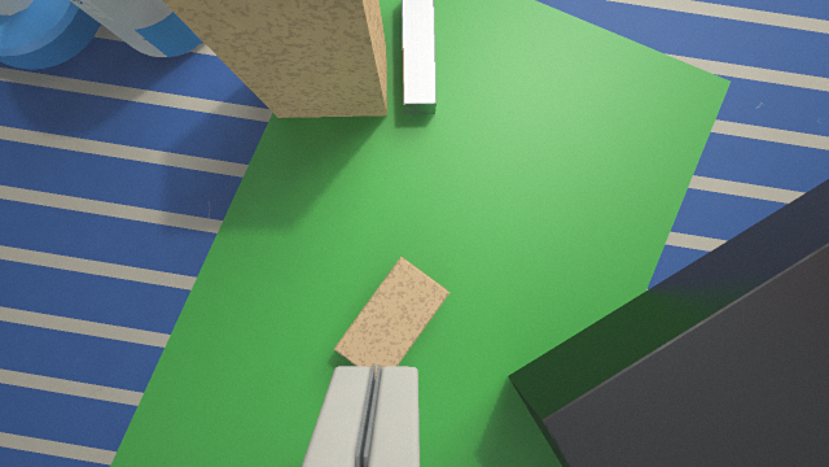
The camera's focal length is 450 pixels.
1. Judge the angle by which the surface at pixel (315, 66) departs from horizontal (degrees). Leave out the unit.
90
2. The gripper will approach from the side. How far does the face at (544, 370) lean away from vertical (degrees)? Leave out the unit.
0
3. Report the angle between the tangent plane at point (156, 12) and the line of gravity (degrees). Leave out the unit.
0
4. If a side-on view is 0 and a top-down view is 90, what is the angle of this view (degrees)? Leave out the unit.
87
